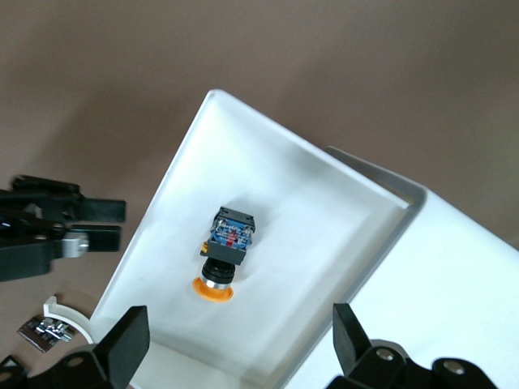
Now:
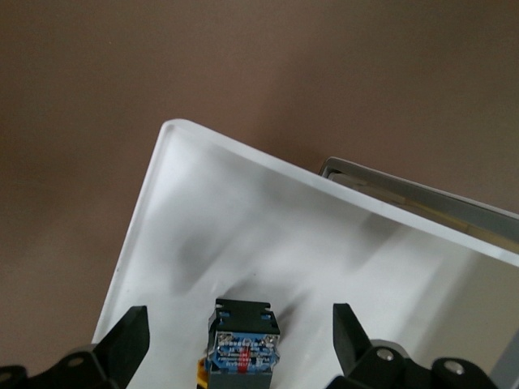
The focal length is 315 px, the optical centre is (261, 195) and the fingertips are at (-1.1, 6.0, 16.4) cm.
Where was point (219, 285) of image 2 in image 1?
[224, 198]
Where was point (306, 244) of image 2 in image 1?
[285, 183]
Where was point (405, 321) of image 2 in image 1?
[342, 248]
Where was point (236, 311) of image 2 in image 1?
[231, 212]
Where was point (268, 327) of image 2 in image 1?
[248, 222]
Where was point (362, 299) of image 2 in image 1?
[313, 227]
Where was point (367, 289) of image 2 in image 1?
[317, 221]
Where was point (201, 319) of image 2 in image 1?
[210, 218]
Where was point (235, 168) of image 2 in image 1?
[253, 130]
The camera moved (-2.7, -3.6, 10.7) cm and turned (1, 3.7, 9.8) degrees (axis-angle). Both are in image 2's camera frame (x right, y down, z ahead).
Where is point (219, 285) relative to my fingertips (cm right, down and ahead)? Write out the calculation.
In image 1: (224, 198)
Lens distortion: small
Without the rotation = (224, 198) rotated by (-1, -3.7, -9.8) degrees = (205, 212)
Shift in y = 212 - 285 = -73 px
Pixels from centre = 212 - 195 = 17 px
Depth = (focal length * move down - pixels from centre * move ahead) / shift = (315 * (-3.6) - 17 * 10.7) / (-73) = (-1134 - 181.9) / (-73) = -1315.9 / (-73) = 18.0 cm
Right of the camera = (x - centre x) * depth / focal length = (219 - 261) * 18.0 / 315 = -2.4 cm
Down from the camera = (y - centre y) * depth / focal length = (285 - 195) * 18.0 / 315 = 5.1 cm
From the fingertips = (right, down, depth) - fingertips = (-2.4, 5.1, 18.0) - (-1.1, 6.0, 16.4) = (-1.3, -0.9, 1.6) cm
Between the fingers? no
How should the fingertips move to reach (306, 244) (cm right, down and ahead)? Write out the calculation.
In image 1: (285, 183)
Lens distortion: small
Without the rotation = (285, 183) rotated by (-1, -3.7, -9.8) degrees = (263, 186)
Shift in y = 186 - 244 = -58 px
Pixels from centre = 186 - 195 = -9 px
Depth = (focal length * move down - pixels from centre * move ahead) / shift = (315 * (-3.6) - (-9) * 10.7) / (-58) = (-1134 - (-96.3)) / (-58) = -1037.7 / (-58) = 17.9 cm
Right of the camera = (x - centre x) * depth / focal length = (306 - 261) * 17.9 / 315 = 2.6 cm
Down from the camera = (y - centre y) * depth / focal length = (244 - 195) * 17.9 / 315 = 2.8 cm
From the fingertips = (right, down, depth) - fingertips = (2.6, 2.8, 17.9) - (-1.1, 6.0, 16.4) = (3.7, -3.2, 1.5) cm
Between the fingers? no
